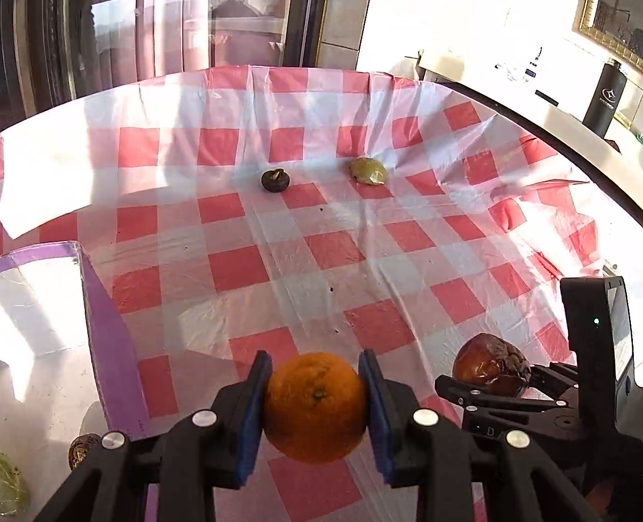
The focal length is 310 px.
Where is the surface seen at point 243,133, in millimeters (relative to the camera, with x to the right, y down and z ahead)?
(-108, -181, 407)

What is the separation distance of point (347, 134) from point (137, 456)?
505mm

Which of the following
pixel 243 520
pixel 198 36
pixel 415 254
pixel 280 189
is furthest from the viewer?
pixel 198 36

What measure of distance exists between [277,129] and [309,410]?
1.394ft

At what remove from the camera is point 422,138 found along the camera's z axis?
0.513 metres

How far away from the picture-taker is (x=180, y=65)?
0.513 metres

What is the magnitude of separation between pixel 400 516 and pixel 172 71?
2.550 ft

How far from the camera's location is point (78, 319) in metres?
0.209

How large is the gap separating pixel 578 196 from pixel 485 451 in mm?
465

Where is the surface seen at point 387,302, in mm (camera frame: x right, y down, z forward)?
(70, 43, 323)

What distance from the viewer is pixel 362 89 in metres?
0.442

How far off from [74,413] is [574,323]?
365mm

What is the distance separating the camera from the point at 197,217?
37.4 centimetres

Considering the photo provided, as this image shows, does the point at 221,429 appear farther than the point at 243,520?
No

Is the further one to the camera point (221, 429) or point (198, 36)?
point (198, 36)

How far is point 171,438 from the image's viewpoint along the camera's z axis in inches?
2.42

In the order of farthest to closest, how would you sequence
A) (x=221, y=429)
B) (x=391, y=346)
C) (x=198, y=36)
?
(x=198, y=36) > (x=391, y=346) > (x=221, y=429)

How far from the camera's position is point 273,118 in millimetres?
415

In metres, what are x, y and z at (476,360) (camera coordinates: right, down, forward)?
(0.115, 0.072, 0.204)

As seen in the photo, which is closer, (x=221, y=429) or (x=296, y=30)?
(x=221, y=429)

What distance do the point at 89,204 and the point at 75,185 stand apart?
0.111 ft

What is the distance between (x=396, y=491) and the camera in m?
0.191

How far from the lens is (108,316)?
0.178m
